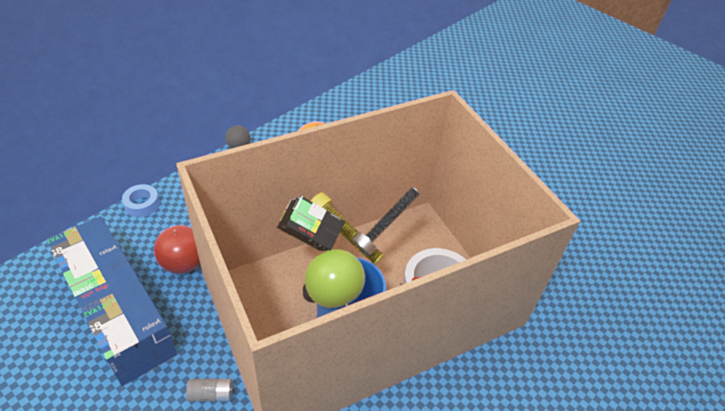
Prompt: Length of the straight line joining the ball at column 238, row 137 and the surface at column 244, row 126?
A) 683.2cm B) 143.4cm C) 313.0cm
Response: B

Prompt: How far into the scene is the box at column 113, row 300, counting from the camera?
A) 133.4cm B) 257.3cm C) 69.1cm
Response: C

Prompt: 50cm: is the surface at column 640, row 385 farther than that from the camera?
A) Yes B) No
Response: A

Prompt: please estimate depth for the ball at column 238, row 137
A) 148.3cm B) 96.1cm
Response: B

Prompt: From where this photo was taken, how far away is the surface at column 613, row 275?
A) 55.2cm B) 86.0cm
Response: B

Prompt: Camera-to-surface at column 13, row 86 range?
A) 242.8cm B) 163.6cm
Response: A

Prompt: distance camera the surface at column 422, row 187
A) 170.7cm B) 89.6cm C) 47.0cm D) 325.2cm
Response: B

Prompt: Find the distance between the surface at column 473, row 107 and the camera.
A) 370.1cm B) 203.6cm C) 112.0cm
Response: C

